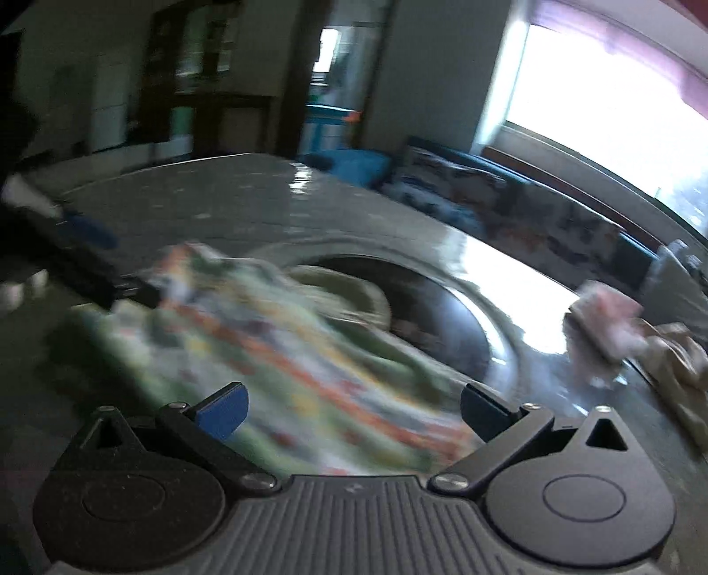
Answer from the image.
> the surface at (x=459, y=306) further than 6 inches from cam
Yep.
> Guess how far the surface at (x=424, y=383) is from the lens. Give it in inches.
9.4 inches.
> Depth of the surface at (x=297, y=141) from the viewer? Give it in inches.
105.3 inches.
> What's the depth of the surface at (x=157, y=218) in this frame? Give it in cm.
38.6 centimetres.
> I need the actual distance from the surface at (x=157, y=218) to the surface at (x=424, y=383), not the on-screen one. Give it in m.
0.397 metres.
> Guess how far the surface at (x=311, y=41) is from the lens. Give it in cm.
208.6 centimetres.
